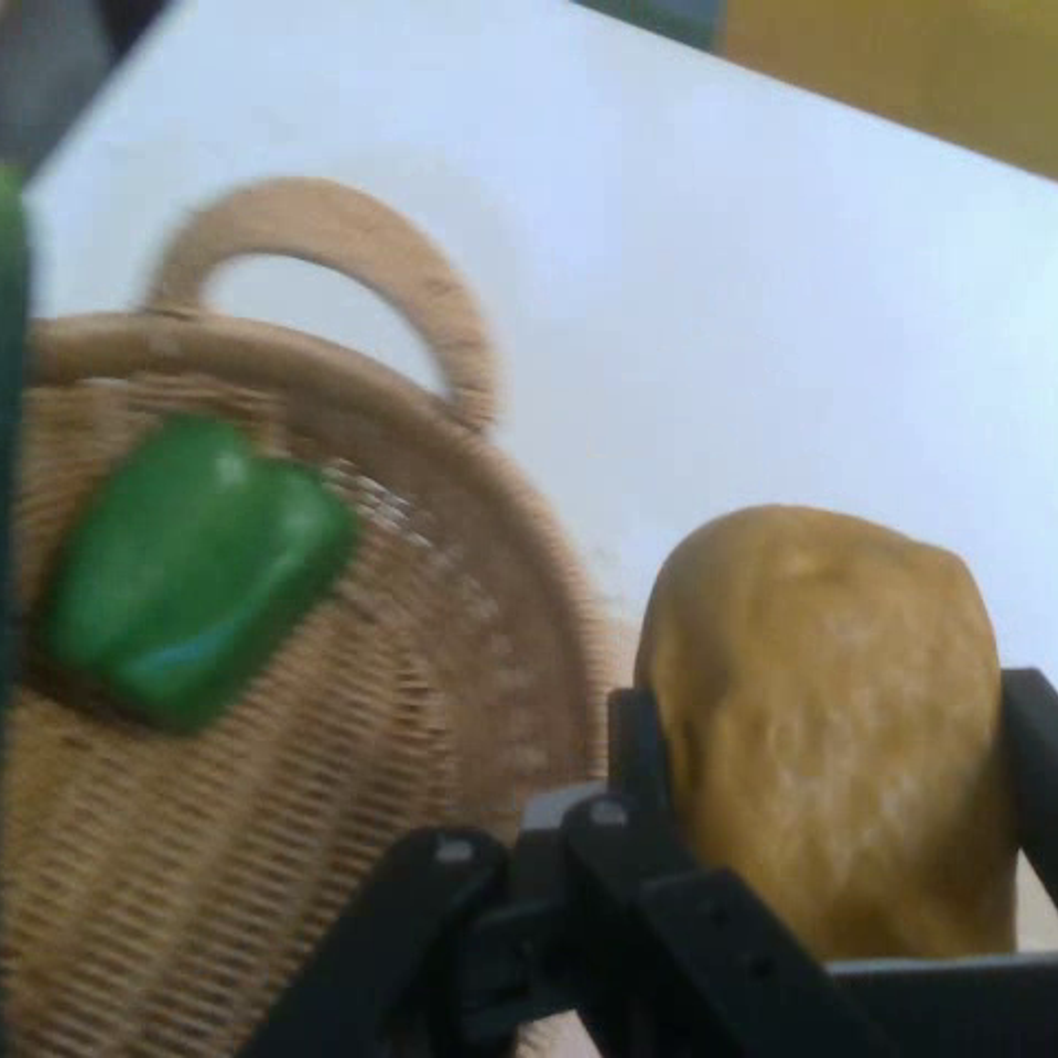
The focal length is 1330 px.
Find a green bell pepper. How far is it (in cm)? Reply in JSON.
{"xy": [190, 569], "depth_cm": 36.6}
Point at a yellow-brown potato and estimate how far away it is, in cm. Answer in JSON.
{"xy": [836, 719], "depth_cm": 16.4}
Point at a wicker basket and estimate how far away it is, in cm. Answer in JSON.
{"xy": [433, 660], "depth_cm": 42.2}
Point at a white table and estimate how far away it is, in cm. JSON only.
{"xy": [807, 287], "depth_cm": 49.7}
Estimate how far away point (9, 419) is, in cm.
35.4
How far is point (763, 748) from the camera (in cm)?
16.2
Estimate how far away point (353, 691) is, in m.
0.416
